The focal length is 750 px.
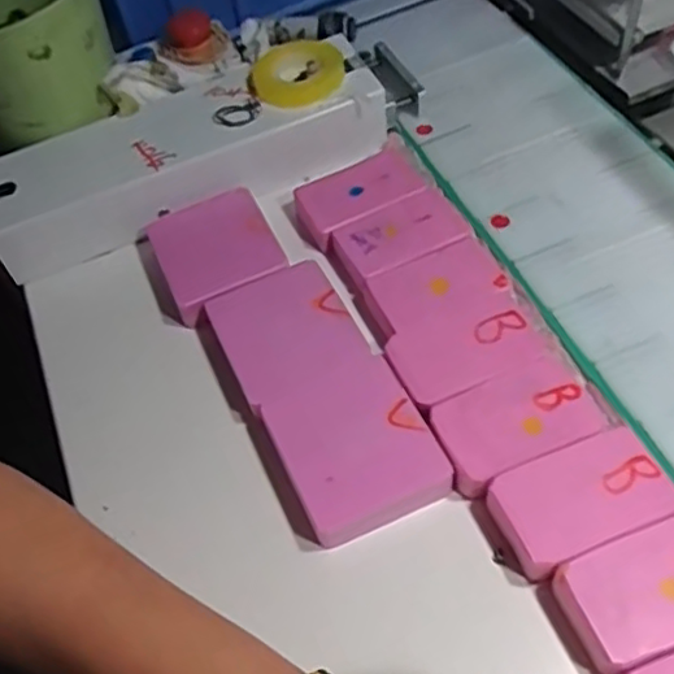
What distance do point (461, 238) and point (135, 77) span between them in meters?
0.239

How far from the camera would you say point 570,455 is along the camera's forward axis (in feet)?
1.107

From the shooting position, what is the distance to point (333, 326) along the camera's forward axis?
399 millimetres

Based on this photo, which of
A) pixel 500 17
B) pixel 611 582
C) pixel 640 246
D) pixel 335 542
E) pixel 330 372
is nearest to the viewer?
pixel 611 582

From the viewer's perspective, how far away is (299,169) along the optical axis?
490 millimetres

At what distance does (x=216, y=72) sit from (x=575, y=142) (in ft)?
0.778

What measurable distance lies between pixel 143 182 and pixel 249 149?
0.219 feet

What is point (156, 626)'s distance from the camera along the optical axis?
25.6 cm

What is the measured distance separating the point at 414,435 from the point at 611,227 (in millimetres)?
176

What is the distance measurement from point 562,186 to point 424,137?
3.83 inches

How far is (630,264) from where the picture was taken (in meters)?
0.416

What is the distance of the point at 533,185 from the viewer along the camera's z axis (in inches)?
18.12

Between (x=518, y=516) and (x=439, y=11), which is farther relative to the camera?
(x=439, y=11)

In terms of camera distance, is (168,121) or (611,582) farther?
(168,121)

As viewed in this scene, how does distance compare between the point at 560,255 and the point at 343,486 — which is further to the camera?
the point at 560,255

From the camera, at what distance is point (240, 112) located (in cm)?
47.4

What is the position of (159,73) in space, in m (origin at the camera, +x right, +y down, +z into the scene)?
(-0.115, -0.169, 0.493)

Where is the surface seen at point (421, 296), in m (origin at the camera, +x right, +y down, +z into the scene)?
(0.044, -0.020, 0.401)

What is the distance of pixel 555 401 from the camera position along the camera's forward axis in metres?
0.356

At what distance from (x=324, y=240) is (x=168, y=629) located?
256 millimetres

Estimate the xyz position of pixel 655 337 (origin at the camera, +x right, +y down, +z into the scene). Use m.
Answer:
(0.157, 0.001, 0.388)

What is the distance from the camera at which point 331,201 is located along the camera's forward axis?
461 millimetres

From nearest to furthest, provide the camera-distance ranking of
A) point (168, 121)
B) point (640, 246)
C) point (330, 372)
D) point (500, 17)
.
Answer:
point (330, 372) < point (640, 246) < point (168, 121) < point (500, 17)
